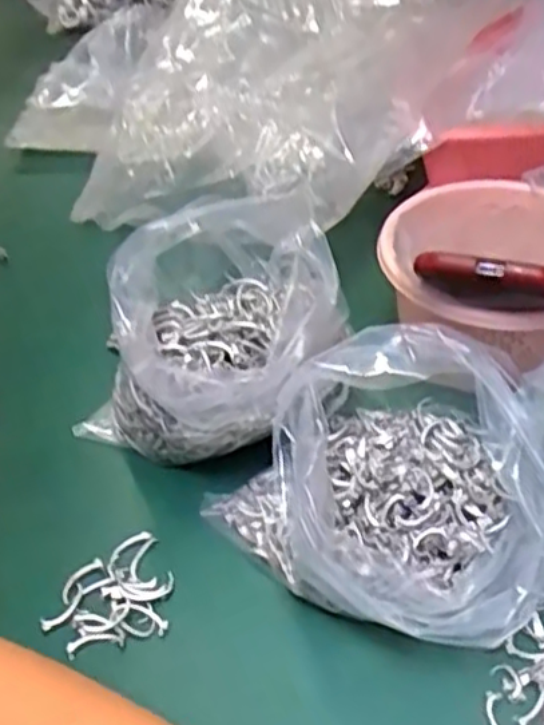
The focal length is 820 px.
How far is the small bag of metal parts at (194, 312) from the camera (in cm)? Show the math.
Endpoints: (111, 328), (349, 328)
Actual size ≈ 14.7 cm
Size in the image = 349 − 111 = 238 px
Depth = focal length × actual size / size in the image = 820 × 14.7 / 238 = 50.6 cm
